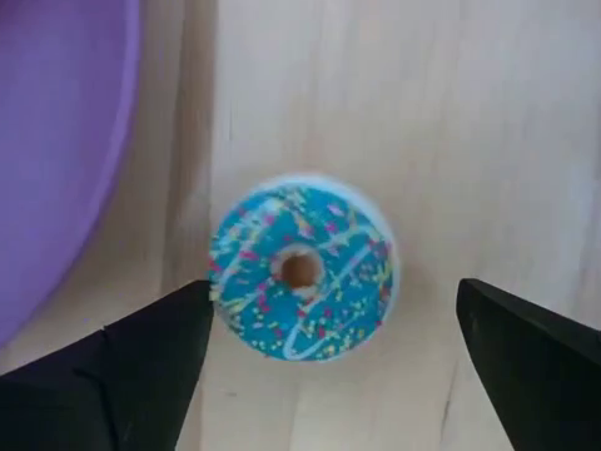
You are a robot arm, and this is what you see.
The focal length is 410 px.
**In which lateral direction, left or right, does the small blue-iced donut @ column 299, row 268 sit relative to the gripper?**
My answer: left.

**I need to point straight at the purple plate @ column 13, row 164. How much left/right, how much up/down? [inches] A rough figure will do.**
The move is 3 inches left and 1 inch up.

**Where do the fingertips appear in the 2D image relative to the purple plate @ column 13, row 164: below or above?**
The fingertips appear below the purple plate @ column 13, row 164 in the 2D image.

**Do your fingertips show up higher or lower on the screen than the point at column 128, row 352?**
The fingertips are higher in the 2D image.

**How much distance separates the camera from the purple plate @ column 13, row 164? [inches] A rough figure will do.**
Estimated at 4 inches.

